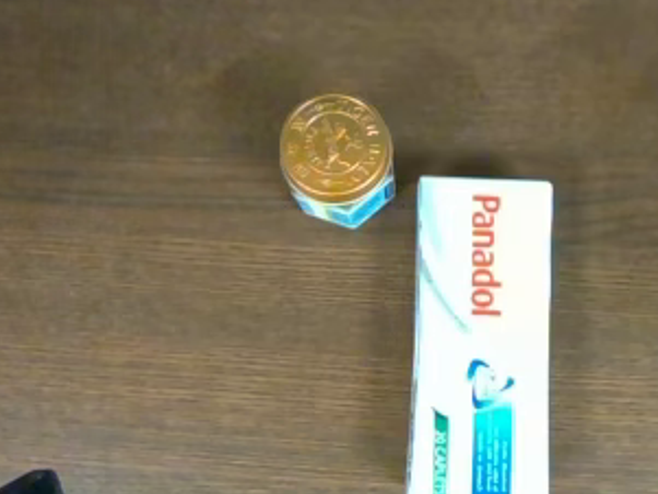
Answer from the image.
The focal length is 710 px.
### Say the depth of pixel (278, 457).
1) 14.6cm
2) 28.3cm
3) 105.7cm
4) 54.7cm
2

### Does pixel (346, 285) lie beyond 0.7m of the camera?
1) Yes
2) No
2

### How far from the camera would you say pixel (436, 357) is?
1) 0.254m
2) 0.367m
1

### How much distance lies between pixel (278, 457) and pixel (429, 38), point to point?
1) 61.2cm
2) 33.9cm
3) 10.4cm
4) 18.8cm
4

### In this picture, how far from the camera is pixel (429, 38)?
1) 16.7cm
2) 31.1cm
2

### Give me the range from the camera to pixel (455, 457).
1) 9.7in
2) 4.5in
1

